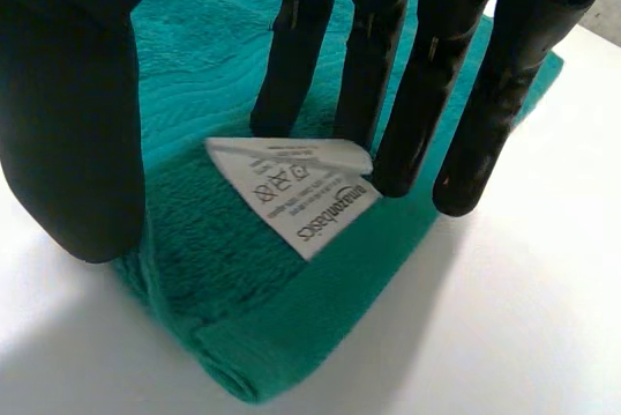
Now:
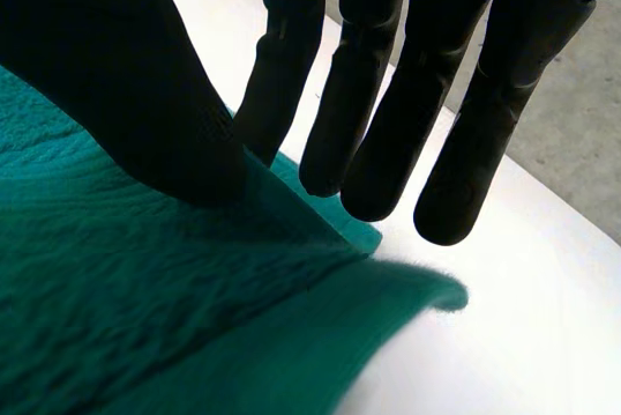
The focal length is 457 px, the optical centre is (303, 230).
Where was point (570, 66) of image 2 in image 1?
out of view
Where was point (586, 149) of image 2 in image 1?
out of view
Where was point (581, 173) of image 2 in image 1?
out of view
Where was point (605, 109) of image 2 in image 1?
out of view
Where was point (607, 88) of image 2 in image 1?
out of view
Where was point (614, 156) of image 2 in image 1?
out of view
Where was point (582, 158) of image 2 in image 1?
out of view
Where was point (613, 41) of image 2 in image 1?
out of view
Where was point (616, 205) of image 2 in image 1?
out of view
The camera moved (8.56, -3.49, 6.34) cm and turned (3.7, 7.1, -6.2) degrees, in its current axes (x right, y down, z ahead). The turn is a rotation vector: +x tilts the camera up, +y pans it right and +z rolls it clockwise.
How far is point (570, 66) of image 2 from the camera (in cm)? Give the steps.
Match in image 1: out of view, so can't triangulate
Estimated depth ~ 50.0 cm
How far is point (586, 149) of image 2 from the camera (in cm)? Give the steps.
Match in image 1: out of view, so can't triangulate
Estimated depth ~ 52.6 cm
